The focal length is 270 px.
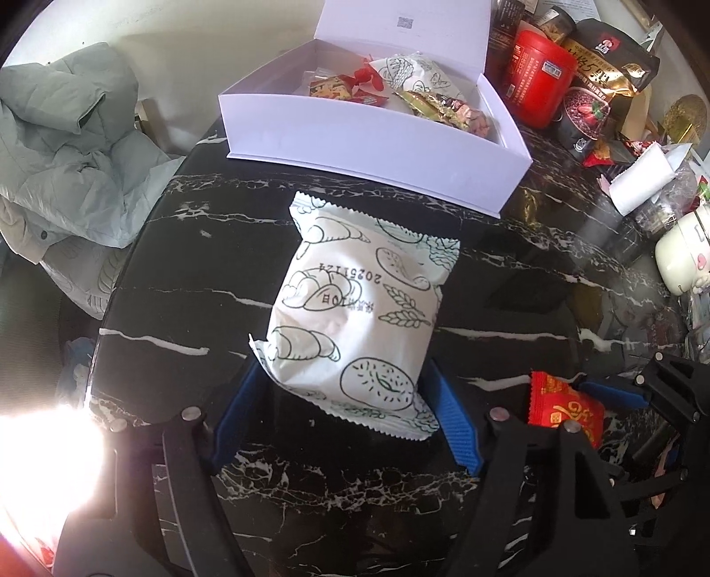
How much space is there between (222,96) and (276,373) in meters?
0.18

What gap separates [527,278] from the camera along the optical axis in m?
0.16

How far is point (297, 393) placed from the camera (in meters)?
0.10

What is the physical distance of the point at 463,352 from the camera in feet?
0.45

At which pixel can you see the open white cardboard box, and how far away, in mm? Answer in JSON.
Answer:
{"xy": [377, 147], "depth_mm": 163}

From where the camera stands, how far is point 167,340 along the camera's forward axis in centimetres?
12.5

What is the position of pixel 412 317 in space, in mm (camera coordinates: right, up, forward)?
(24, -12, 99)

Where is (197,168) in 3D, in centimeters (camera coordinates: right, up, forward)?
(-12.5, 9.7, 18.9)

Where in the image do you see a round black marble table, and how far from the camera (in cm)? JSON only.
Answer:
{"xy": [186, 275], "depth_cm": 14.4}

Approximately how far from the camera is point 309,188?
182mm

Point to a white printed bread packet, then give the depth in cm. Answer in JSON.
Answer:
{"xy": [355, 320], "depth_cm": 9.4}

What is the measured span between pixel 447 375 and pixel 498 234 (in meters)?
0.13

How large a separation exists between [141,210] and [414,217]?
0.55 m

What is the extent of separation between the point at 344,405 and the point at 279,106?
17.6 centimetres

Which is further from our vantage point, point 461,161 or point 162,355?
point 461,161

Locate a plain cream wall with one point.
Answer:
(199, 40)

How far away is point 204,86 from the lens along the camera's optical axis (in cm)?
47.3

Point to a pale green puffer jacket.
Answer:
(75,147)

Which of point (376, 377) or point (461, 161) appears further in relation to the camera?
point (461, 161)

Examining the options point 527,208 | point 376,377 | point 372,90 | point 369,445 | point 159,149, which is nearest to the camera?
point 376,377

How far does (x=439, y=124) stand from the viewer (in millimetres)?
137

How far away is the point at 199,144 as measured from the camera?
0.21 meters
